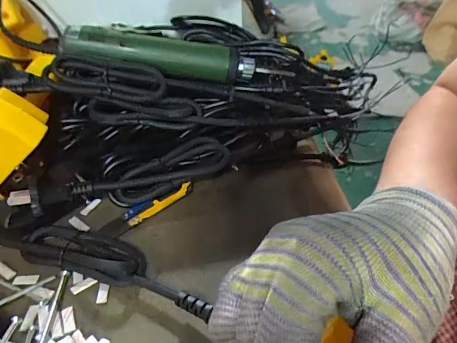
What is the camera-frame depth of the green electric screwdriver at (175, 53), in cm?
41.2
